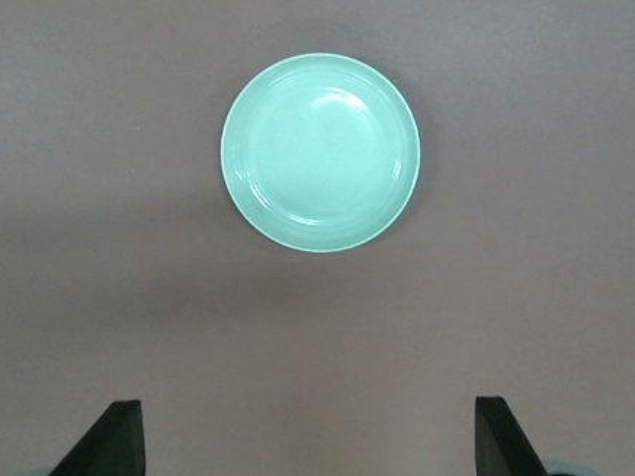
[INFO] the green plate @ (x=321, y=153) camera range: 57.7cm.
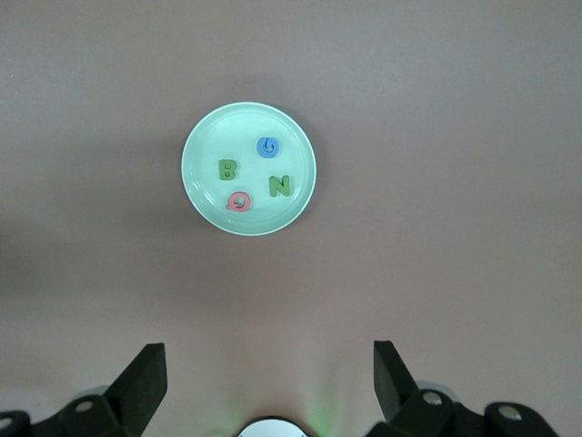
[INFO] the green plate @ (x=205, y=147) camera range: 52.6cm.
